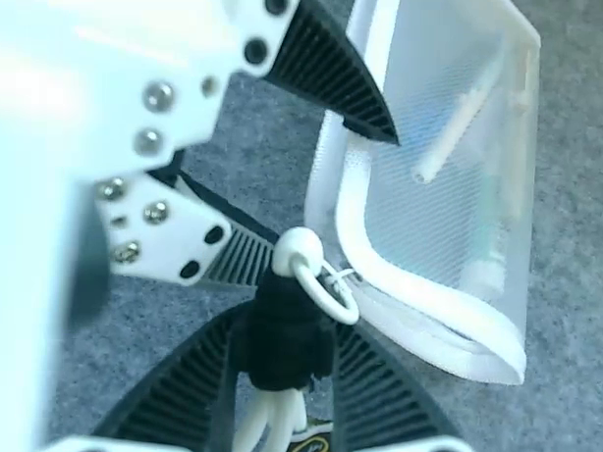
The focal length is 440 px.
Estimate the distance from the camera to point 593,303.
Answer:
It's about 22.3 cm away.
How far away does point 117,368 sit from the point where this was shot?
Answer:
About 18.9 cm.
Distance of point 253,427 from the lens?
Answer:
It's 11.3 cm away.
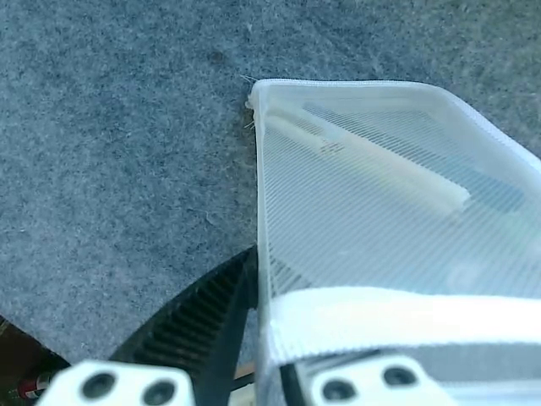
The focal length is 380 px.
Estimate the distance from the camera to the gray mat at 109,152.
Answer:
It's about 25.8 cm away.
How far away does point 214,284 sit from the point where this was shot?
Answer:
About 11.9 cm.
Distance of point 71,275 from the lens?
Answer:
It's 26.5 cm away.
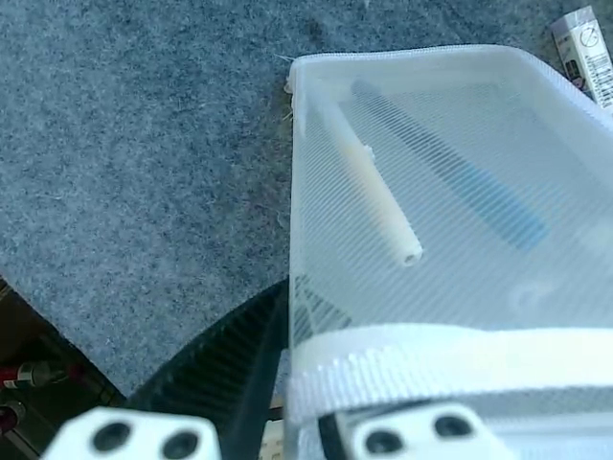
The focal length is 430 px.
Estimate the distance from the camera to point 13,56.
Answer:
It's about 24.4 cm away.
How far away does point 592,86 sit from the point where this was shot?
Answer:
About 22.0 cm.
Distance of point 259,104 from the lens?
Answer:
It's 24.2 cm away.
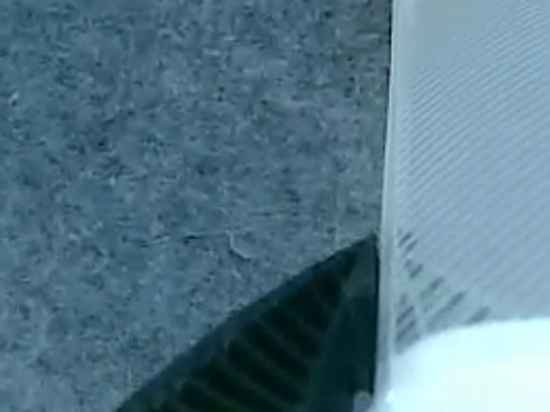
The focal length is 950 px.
Estimate the distance from the camera to point 257,275.
Answer:
It's about 27.5 cm away.
How far away does point 24,155 sit from the point where this was shot?
Answer:
About 28.7 cm.
Distance of point 214,167 from the lens?
Answer:
It's 27.5 cm away.
